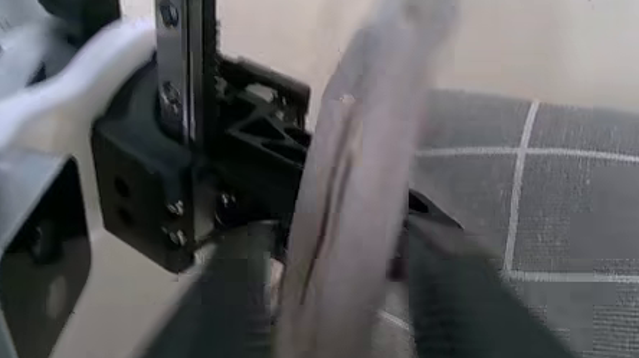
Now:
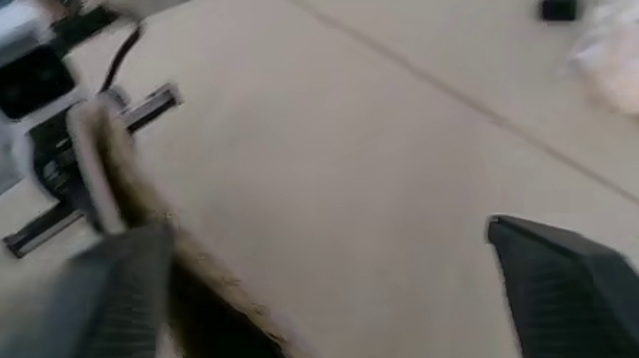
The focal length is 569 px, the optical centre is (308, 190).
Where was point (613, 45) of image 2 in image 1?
out of view
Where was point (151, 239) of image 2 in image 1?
on the gripper
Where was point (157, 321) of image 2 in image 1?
on the gripper
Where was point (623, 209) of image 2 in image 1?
out of view
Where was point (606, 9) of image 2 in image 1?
out of view
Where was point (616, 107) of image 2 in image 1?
out of view
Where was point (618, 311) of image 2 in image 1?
on the gripper
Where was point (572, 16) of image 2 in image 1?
out of view
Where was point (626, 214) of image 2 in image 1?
out of view
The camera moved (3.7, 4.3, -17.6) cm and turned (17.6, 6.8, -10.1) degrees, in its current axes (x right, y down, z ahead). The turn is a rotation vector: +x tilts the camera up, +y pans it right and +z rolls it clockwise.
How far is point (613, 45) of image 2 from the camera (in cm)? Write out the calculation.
Same point in image 1: out of view, so can't triangulate
Depth by eye ≈ 40.7 cm
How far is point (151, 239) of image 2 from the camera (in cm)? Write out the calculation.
Same point in image 1: it moves with the camera, so can't triangulate
Depth by eye ≈ 9.5 cm
